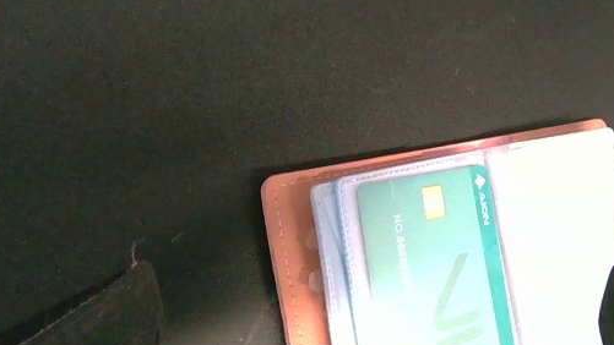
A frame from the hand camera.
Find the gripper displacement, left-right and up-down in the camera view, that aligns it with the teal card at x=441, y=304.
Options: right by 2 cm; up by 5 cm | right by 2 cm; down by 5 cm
right by 2 cm; down by 5 cm
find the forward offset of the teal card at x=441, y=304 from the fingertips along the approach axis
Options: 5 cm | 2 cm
5 cm
